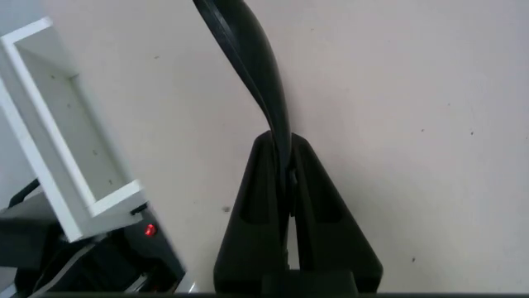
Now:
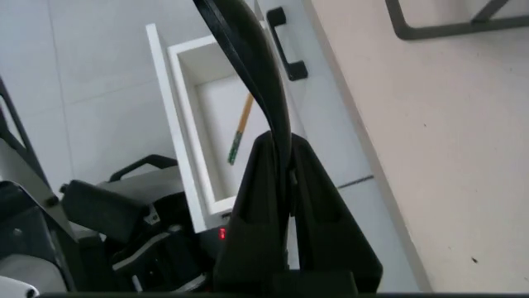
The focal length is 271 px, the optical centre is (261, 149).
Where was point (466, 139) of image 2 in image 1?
[208, 65]
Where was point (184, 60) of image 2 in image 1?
[32, 50]
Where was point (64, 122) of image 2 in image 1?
out of view
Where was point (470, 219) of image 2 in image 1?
[220, 161]
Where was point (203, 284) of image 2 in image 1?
[146, 284]
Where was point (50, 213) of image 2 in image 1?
out of view
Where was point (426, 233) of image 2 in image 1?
[168, 190]
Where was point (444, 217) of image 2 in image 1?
[188, 166]
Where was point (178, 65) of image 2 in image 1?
[18, 58]
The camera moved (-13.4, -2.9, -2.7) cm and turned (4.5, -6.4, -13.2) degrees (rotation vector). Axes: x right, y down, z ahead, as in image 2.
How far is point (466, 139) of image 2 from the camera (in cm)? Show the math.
In image 1: (208, 65)
Lens distortion: small
Corrected for the turn = (208, 65) rotated by (-4.5, 6.4, 13.2) degrees = (257, 82)
Parallax in x = 257 - 466 = -209 px
Pixels from centre = 257 - 261 = -4 px
Depth = (focal length * move right - pixels from centre * move ahead) / parallax = (271 * (-13.4) - (-4) * (-2.7)) / (-209) = (-3631.4 - 10.8) / (-209) = -3642.2 / (-209) = 17.4 cm
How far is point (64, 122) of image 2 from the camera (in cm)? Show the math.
In image 1: out of view, so can't triangulate
Depth by eye: about 97.0 cm
